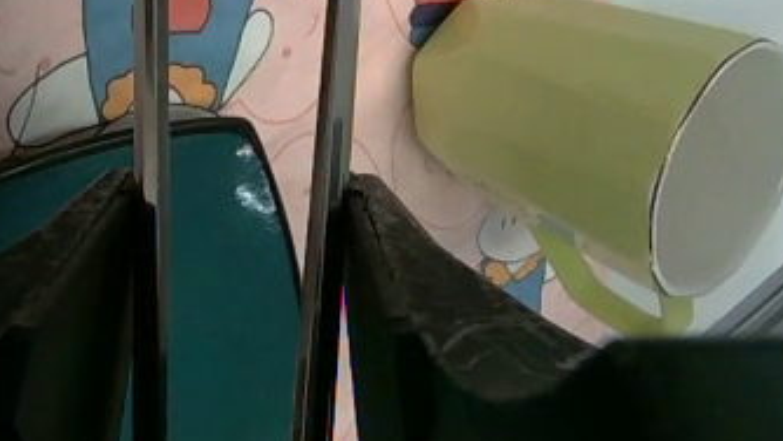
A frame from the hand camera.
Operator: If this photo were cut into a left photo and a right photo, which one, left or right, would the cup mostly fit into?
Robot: right
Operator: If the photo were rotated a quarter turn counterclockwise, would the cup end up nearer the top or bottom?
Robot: top
